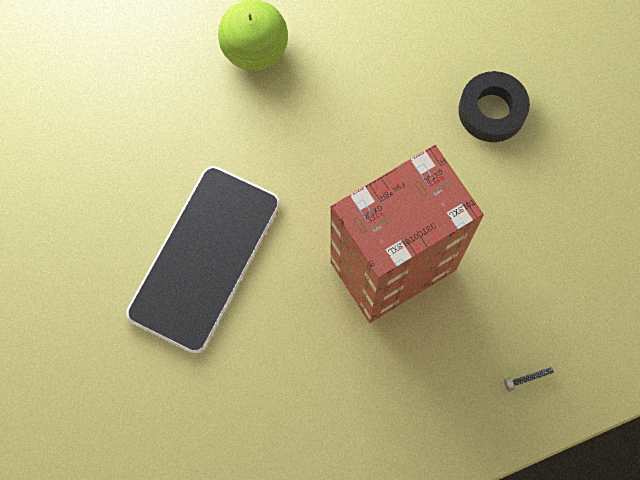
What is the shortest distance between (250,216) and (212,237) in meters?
0.038

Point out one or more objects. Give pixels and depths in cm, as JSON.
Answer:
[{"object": "box", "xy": [402, 232], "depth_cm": 70.5}]

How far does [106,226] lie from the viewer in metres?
0.880

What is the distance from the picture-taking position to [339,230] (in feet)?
2.409

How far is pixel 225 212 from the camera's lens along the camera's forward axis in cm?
87.4

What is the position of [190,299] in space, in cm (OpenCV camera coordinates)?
(-11.2, 5.1, 85.3)

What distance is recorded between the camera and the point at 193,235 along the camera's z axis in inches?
34.20

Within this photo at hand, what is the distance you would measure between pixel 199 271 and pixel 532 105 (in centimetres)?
34.0

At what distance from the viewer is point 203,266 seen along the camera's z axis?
86.1 centimetres

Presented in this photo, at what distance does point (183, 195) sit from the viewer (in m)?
0.888

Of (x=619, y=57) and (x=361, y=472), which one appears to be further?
(x=619, y=57)

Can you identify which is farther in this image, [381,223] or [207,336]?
[207,336]

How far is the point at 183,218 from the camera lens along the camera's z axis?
2.864 feet

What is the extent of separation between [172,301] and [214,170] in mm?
124

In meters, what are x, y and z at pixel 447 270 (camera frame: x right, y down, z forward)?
(0.108, 0.026, 0.838)

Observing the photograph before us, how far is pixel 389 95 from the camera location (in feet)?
2.993

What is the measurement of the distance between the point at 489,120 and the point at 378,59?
121 mm

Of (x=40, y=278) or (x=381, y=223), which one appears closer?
(x=381, y=223)
